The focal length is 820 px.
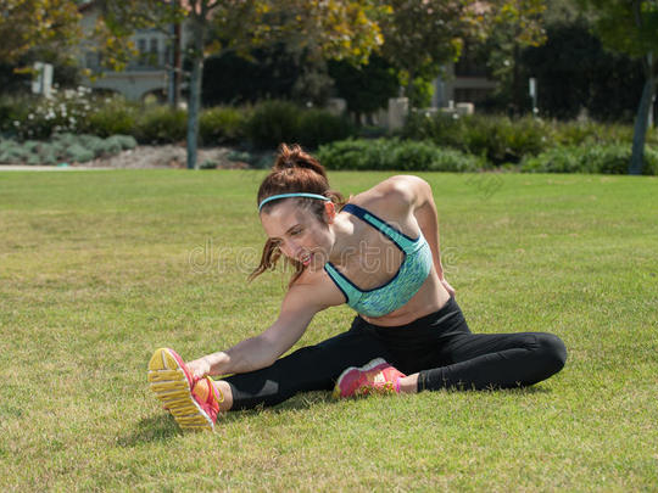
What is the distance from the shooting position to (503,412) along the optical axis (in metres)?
3.41

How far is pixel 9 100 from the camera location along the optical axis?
3002cm

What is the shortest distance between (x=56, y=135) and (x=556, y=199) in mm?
19718

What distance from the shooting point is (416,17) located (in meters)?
31.6

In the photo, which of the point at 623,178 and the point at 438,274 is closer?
the point at 438,274

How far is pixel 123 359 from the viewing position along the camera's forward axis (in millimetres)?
4621

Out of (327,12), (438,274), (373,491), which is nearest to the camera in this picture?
(373,491)

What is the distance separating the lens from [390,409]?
351 cm

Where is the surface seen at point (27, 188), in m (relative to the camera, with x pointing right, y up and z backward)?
(-5.97, 1.16, -16.19)

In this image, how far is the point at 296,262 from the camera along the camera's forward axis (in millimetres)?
3762

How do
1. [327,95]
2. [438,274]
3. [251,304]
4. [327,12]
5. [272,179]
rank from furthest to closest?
[327,95]
[327,12]
[251,304]
[438,274]
[272,179]

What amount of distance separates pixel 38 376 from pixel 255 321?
1.58m

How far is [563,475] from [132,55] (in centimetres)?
2428

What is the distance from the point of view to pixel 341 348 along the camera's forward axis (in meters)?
4.05

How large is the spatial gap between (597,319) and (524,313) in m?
0.48

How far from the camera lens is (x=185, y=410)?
3.32 metres

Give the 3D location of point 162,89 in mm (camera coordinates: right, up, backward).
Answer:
(-13396, 12660, -65791)

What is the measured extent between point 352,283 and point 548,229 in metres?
6.41

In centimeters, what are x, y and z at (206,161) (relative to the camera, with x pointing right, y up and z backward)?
(-373, 260, -2490)

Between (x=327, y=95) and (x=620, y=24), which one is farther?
(x=327, y=95)

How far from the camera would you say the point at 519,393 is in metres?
3.73

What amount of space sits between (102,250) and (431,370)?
5566 mm
